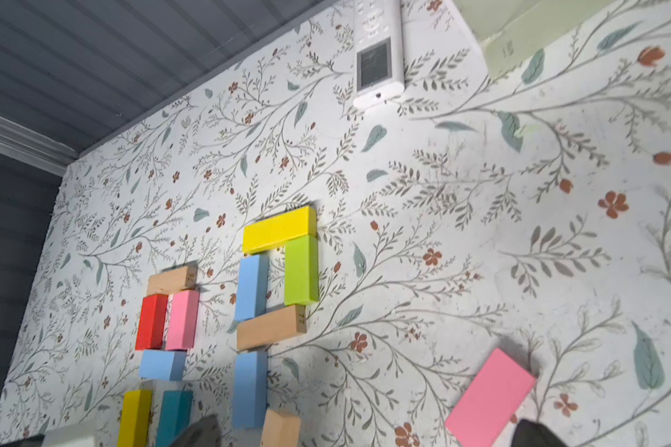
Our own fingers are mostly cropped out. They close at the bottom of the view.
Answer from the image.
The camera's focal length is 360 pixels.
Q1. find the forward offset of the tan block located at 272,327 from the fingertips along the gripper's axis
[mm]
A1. Around 204 millimeters to go.

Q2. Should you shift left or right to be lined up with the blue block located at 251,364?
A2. Pretty sure it's left.

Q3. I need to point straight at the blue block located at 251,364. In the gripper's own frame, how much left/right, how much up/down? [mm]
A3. Move 114 millimeters left and 164 millimeters down.

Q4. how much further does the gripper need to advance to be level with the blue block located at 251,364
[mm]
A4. 190 millimeters or so.

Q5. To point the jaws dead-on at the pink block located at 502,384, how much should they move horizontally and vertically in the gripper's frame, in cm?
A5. Shift 8.3 centimeters right and 9.5 centimeters down.

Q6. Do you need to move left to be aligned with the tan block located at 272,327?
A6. yes

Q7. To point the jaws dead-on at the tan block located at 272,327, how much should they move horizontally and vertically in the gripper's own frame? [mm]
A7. Move 94 millimeters left and 136 millimeters down.

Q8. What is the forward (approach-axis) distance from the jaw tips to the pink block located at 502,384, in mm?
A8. That'd be 106 millimeters.

